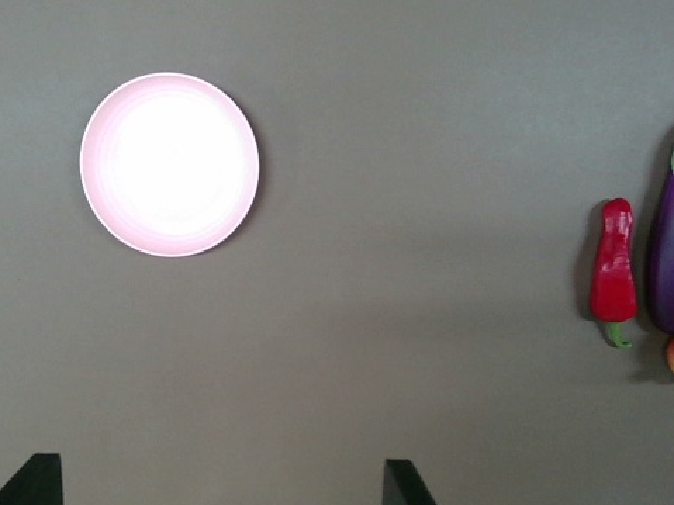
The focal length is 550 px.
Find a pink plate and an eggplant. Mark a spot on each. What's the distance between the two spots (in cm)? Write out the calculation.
Pink plate: pixel (170, 158), depth: about 61.2 cm
Eggplant: pixel (673, 237), depth: about 57.5 cm
Offset in the image plane: about 54.7 cm
Depth offset = 61.2 - 57.5 = 3.7 cm
Distance = sqrt(offset in the image plane^2 + depth offset^2) = sqrt(54.7^2 + 3.7^2) = 54.8 cm
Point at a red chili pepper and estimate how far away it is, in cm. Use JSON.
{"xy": [614, 305], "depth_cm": 59.4}
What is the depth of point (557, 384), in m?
0.650
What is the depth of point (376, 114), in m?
0.597
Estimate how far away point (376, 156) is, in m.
0.606
